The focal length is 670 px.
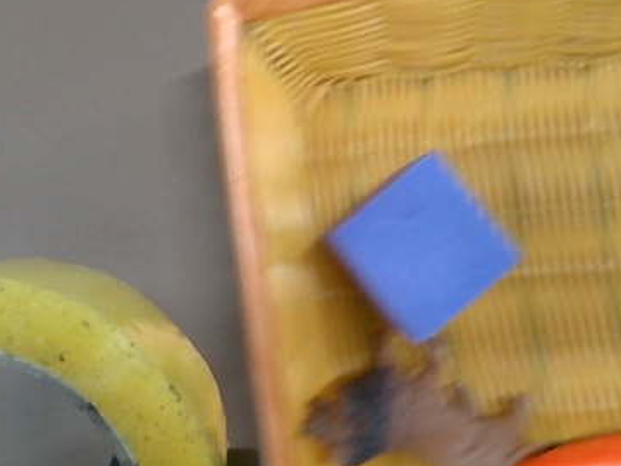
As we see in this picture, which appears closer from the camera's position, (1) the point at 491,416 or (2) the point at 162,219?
(1) the point at 491,416

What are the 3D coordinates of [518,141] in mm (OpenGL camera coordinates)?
(107, 47, -362)

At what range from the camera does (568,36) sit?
343 millimetres

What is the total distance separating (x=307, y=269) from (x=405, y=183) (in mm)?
67

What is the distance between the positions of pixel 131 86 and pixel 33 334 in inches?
10.63

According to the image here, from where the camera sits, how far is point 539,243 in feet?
1.178

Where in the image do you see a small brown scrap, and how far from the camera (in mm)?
[417, 420], 307 mm

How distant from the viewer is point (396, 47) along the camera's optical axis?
1.099 ft

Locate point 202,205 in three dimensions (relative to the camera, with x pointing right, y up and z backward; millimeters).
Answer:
(-60, 15, -361)

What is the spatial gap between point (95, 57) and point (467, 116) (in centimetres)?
20.7

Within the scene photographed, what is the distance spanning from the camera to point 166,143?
36.3cm

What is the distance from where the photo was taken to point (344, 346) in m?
0.341

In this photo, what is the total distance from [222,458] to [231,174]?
167 mm

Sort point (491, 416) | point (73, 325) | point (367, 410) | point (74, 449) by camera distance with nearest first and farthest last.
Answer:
point (73, 325) → point (367, 410) → point (491, 416) → point (74, 449)

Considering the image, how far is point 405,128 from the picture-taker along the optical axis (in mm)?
360

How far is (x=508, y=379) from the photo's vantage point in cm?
35.5

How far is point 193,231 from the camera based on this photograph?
35.9 cm

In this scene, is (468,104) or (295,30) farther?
(468,104)
